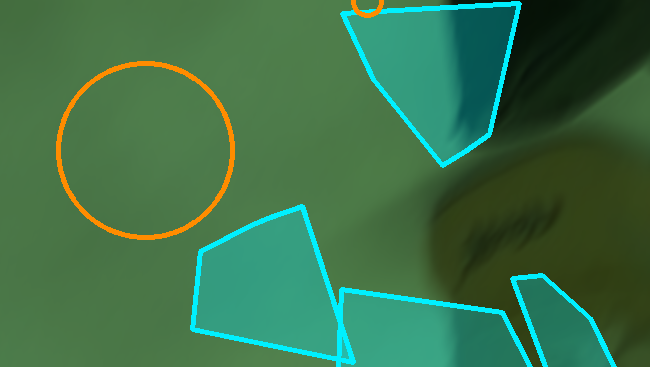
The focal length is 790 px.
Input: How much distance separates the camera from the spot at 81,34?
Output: About 241 millimeters.
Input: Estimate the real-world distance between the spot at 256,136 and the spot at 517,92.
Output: About 201 millimeters.
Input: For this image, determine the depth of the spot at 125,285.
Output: About 335 millimeters.
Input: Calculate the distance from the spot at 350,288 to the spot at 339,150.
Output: About 81 millimeters.
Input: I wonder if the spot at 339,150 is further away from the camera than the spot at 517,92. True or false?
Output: True.
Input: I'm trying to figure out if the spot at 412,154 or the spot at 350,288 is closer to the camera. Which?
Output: The spot at 412,154.
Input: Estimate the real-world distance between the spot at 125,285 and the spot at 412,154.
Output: About 137 millimeters.
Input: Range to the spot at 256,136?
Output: About 276 millimeters.
